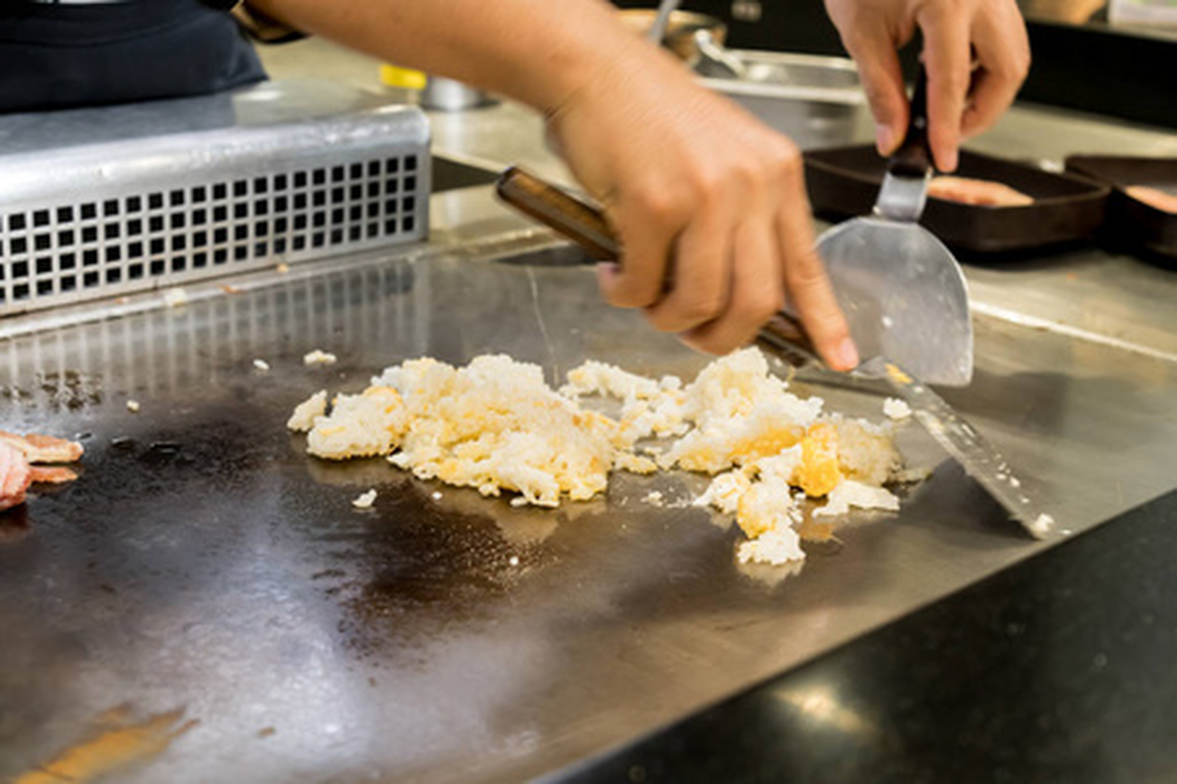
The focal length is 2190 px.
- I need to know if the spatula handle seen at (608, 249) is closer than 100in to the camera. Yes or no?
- yes
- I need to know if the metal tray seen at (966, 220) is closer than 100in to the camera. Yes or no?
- yes
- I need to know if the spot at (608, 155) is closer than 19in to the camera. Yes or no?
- no
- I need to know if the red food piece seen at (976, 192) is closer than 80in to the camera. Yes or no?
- yes
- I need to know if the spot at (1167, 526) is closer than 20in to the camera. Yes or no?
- no
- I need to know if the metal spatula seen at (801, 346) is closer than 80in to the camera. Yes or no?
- yes
